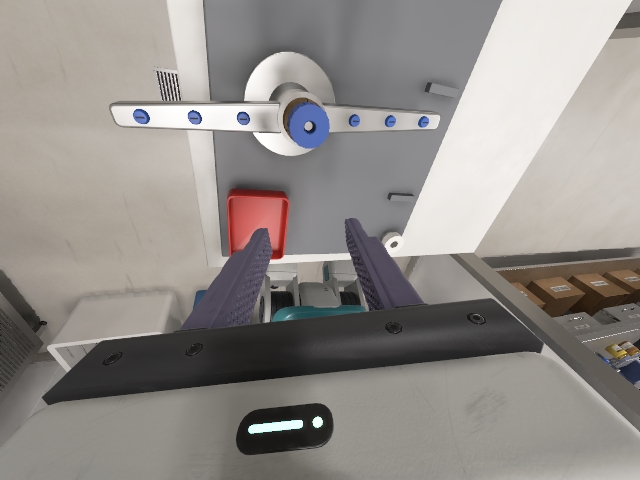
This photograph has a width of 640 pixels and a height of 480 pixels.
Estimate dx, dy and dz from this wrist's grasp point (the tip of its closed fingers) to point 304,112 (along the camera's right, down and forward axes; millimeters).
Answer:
(-4, -112, 10)

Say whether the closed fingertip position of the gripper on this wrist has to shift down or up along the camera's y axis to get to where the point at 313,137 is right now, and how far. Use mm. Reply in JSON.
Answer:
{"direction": "up", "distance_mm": 95}

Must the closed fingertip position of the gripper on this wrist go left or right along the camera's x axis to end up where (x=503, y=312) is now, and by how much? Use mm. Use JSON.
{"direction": "right", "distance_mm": 65}

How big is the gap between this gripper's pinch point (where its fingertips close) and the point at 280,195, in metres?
0.18

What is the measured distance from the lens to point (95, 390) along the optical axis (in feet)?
0.20

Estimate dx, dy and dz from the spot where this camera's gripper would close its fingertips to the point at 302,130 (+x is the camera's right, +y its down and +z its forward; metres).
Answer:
(-0.006, -0.099, 0.018)

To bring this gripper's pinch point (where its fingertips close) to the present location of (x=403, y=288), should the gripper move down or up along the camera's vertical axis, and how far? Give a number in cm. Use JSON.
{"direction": "down", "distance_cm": 2.4}

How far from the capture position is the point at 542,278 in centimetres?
224.0

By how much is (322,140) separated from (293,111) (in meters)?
0.04

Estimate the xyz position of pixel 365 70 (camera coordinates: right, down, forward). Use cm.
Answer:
(6.0, -22.3, 31.7)

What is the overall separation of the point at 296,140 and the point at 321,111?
3.4 centimetres

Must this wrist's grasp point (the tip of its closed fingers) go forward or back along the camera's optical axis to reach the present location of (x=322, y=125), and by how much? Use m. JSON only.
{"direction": "forward", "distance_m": 0.020}

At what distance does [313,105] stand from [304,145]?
3.5 centimetres

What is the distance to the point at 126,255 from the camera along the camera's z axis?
53.10 inches

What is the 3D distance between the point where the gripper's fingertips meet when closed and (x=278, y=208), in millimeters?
203

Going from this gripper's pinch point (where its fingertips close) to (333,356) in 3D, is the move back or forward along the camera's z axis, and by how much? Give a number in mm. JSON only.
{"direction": "back", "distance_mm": 145}

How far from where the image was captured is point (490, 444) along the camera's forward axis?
0.04 m

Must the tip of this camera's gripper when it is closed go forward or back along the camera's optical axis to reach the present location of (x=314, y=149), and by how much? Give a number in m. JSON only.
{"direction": "forward", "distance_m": 0.152}

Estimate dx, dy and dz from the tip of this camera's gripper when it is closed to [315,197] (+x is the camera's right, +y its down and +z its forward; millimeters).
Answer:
(3, -68, 199)

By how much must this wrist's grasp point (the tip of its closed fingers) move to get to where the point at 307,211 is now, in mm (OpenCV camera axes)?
(-11, -46, 211)
